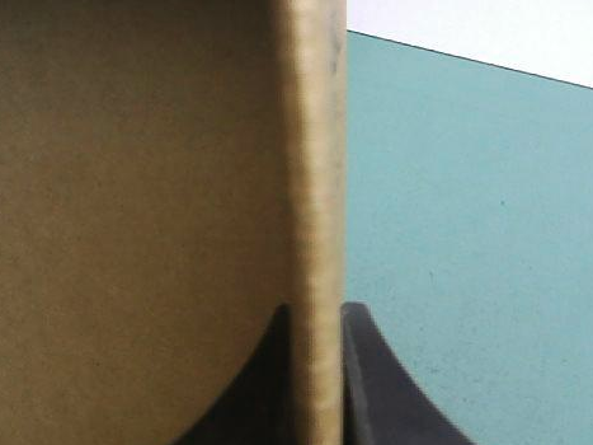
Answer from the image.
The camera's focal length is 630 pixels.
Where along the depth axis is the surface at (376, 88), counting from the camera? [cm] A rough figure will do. 54cm.
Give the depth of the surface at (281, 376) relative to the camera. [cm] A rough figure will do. 9cm.
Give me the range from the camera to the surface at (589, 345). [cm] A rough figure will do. 45cm.
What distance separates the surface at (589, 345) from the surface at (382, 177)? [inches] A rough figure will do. 8in.
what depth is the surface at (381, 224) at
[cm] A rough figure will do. 49cm.
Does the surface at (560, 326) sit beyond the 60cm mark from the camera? Nope.
